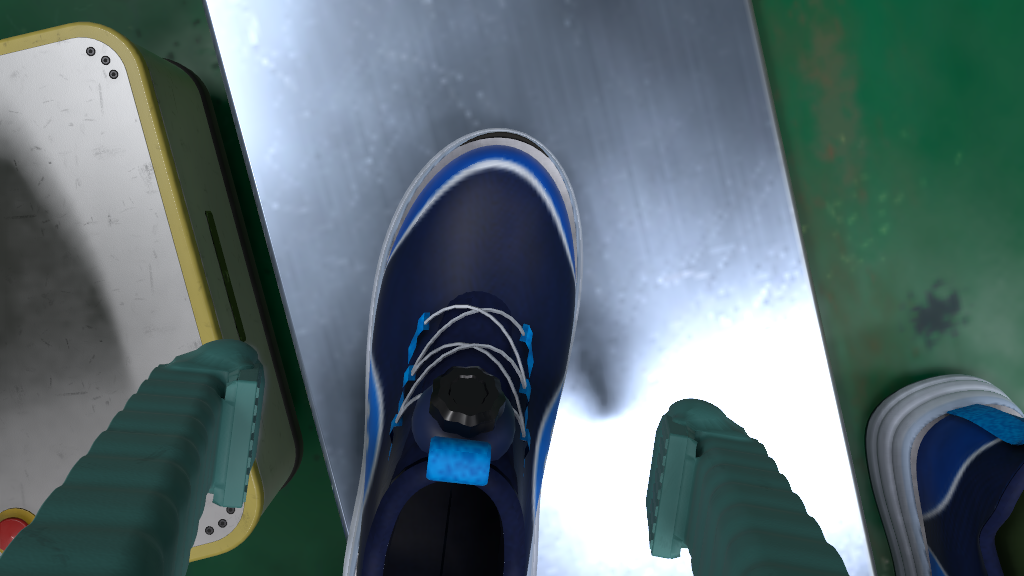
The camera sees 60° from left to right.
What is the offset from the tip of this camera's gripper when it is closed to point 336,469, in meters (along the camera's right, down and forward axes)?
(-0.056, 0.025, 0.080)

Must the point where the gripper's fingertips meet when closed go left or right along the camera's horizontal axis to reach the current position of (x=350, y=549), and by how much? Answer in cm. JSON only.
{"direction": "left", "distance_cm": 4.7}

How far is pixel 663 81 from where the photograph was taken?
0.373 m

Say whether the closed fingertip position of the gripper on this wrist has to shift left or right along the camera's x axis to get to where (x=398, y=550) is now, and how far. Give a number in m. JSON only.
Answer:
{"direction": "left", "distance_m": 0.026}

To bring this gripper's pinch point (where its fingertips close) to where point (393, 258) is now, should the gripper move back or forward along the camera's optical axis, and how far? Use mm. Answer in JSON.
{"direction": "forward", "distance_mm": 30}

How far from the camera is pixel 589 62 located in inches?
14.59

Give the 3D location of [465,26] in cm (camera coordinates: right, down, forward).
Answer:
(-1.9, -10.8, 36.7)

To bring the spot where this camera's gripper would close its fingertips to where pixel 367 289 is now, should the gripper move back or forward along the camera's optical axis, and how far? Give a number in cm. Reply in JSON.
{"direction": "forward", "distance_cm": 7.5}

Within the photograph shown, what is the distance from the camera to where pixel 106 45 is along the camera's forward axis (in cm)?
81.4

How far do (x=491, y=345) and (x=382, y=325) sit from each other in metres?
0.047

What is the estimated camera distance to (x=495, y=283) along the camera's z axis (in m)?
0.309

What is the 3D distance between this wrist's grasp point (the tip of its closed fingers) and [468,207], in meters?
0.082

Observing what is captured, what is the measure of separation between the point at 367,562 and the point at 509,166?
145mm

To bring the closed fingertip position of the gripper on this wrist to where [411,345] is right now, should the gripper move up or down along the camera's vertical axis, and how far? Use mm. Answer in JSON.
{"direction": "up", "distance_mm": 32}

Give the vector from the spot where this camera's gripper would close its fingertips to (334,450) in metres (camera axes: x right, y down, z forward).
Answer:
(-0.057, 0.017, 0.079)

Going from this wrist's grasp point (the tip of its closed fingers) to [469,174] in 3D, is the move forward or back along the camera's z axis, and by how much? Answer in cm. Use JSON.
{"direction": "forward", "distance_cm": 2.2}

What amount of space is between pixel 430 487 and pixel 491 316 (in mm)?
84

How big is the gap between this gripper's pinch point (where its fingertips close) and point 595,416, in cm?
9.9

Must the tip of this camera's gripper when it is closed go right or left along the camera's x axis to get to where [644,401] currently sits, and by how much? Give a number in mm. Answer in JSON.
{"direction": "right", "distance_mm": 75}

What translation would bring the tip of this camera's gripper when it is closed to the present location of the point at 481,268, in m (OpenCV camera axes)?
(0.007, -0.058, 0.012)
